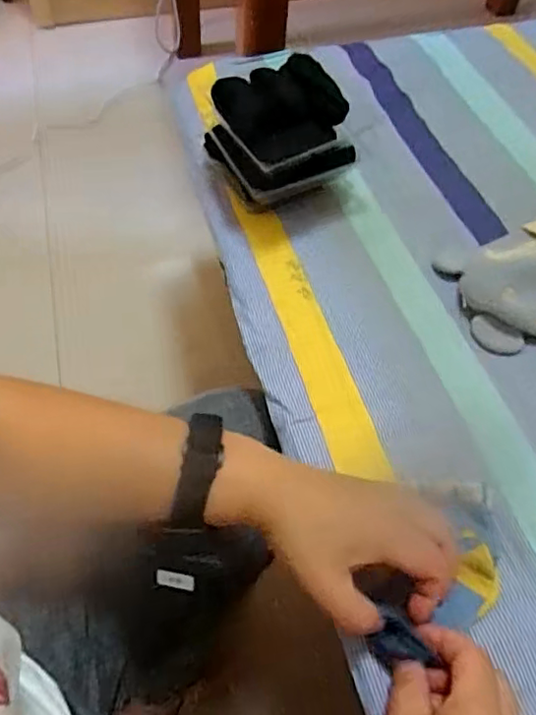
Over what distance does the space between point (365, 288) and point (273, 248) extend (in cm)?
10.2

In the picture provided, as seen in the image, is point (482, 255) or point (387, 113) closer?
point (482, 255)

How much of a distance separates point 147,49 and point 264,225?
1154mm

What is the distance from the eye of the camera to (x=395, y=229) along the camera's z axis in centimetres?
60.4

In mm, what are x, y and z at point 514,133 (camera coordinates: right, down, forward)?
(329, -302, 738)

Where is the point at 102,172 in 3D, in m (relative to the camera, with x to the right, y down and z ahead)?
(-0.420, -0.473, 1.386)

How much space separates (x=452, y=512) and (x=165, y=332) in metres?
1.18

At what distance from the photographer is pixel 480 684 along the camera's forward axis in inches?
14.44

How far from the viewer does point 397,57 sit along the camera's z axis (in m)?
0.78

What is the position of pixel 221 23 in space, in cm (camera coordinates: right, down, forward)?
(-15.1, -109.8, 172.3)

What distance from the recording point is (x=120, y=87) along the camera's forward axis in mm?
1479

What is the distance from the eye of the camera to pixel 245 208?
61.7cm

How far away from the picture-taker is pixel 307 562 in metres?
0.38

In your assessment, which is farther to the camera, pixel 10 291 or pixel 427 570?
pixel 10 291

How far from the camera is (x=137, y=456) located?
0.38 metres

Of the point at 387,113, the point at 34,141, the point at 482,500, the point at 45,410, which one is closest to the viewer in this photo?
the point at 45,410

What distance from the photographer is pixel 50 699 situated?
368mm

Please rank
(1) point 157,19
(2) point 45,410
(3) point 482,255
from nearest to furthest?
(2) point 45,410 < (3) point 482,255 < (1) point 157,19

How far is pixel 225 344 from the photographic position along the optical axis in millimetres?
1533

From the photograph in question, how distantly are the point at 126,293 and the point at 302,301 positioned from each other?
1.03 m

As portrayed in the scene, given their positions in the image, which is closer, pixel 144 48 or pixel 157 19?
pixel 144 48

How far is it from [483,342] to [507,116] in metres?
0.39

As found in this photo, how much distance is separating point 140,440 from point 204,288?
112.4cm
